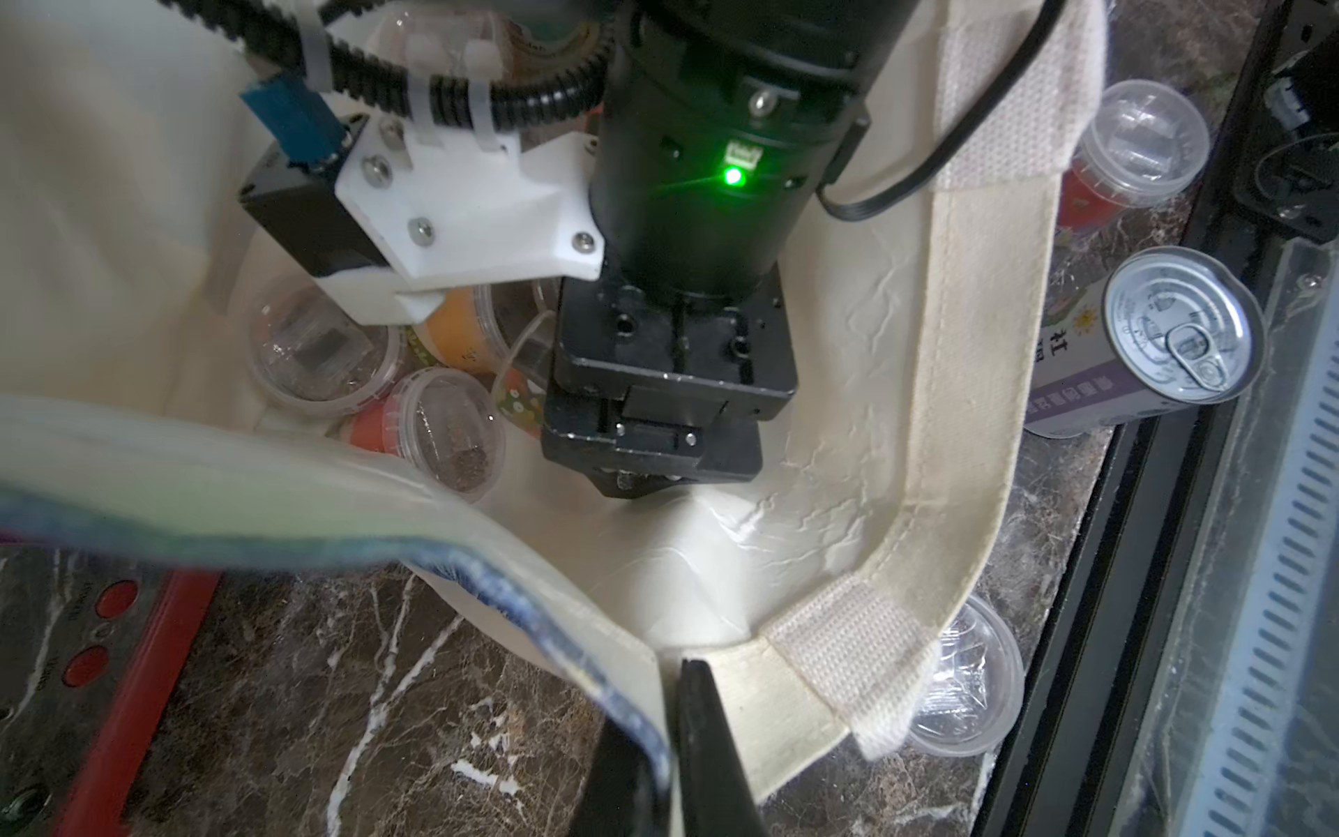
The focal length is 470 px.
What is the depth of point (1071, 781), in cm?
25.5
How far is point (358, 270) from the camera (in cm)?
13.0
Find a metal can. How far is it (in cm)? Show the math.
Position in the image: (1151, 344)
Opposite edges: (1119, 267), (1153, 415)
Apparent span = √((1153 − 1119)² + (415 − 267)²) = 152 px
Physical span ≈ 7.0 cm
Distance from the camera = focal length × physical span / apparent span = 470 × 7.0 / 152 = 21.6 cm
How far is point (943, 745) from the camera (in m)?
0.20
